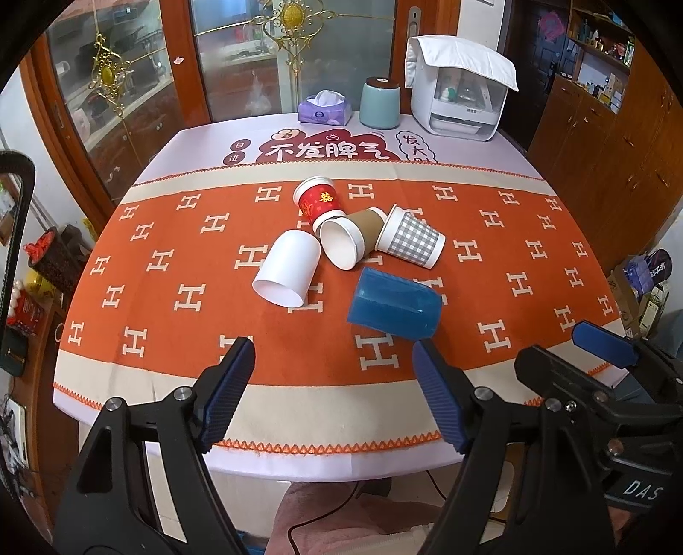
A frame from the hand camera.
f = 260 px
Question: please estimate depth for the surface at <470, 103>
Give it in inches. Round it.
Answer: Its depth is about 23 inches.

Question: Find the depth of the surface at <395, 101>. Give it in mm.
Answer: About 616 millimetres from the camera.

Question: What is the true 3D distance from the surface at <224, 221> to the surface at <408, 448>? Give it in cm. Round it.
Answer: 46 centimetres

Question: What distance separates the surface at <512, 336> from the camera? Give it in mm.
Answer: Somewhere near 325 millimetres.

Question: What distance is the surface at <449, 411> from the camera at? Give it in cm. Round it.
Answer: About 8 centimetres.

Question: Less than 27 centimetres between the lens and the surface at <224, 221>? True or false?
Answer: false

